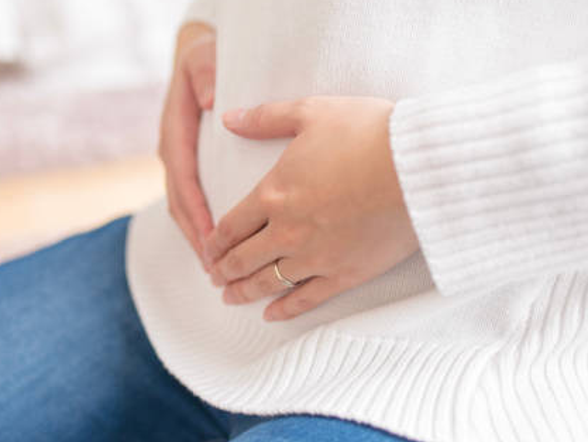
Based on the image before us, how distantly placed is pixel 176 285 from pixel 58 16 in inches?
44.5

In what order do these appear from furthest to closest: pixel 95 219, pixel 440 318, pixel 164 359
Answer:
pixel 95 219, pixel 164 359, pixel 440 318

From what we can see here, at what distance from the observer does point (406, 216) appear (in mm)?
442

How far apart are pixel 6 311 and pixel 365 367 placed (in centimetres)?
35

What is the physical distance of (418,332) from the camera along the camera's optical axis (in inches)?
19.2

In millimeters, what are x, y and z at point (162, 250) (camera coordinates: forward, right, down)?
(676, -120, 27)

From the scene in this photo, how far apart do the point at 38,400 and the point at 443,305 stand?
35 centimetres

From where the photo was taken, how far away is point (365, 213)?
446mm

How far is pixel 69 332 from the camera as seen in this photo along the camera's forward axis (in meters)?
0.64

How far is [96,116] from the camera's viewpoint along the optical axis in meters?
1.64

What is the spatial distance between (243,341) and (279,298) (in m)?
0.07

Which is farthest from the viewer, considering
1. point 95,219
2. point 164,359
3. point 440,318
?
point 95,219

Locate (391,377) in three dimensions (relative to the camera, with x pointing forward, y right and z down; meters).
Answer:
(0.47, 0.06, 0.10)

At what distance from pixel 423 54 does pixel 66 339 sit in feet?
1.27

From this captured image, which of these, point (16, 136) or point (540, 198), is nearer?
point (540, 198)

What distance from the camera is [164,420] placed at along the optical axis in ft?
2.12

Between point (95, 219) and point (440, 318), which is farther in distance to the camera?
point (95, 219)

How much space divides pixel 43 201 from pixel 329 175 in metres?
1.14

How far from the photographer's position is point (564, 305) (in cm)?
47

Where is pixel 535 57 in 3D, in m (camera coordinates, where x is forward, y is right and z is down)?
(0.47, 0.15, -0.10)

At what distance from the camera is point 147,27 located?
1620mm

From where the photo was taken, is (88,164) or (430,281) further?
(88,164)

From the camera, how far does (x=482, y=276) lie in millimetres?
430
